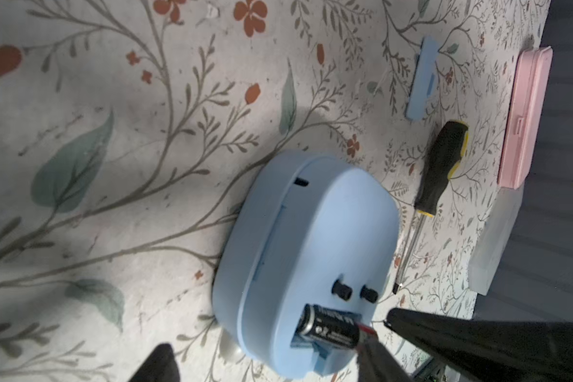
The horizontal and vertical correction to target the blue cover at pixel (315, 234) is 0.019 metres right and 0.016 metres up.
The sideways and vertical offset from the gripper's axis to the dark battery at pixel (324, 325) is 0.025 metres right and 0.024 metres down.
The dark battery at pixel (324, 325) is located 0.047 metres from the end effector's fingertips.
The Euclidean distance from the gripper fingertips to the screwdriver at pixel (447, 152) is 0.245 metres.
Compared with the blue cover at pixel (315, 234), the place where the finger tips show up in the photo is lower.
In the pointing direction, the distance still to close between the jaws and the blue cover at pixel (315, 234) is 0.036 metres.
